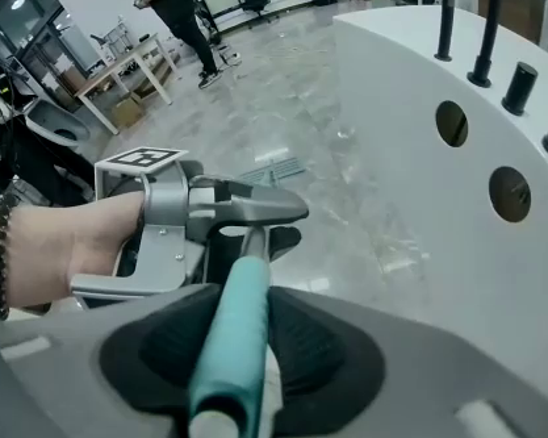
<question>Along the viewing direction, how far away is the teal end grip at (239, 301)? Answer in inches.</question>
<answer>4.2 in.</answer>
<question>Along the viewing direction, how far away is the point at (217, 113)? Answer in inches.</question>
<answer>57.6 in.</answer>
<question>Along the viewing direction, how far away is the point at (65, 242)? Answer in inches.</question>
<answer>3.3 in.</answer>
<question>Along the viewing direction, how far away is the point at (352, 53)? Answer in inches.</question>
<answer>24.2 in.</answer>
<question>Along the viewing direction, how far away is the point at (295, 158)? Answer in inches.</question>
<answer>40.5 in.</answer>
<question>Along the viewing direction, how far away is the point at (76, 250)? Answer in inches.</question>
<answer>3.5 in.</answer>
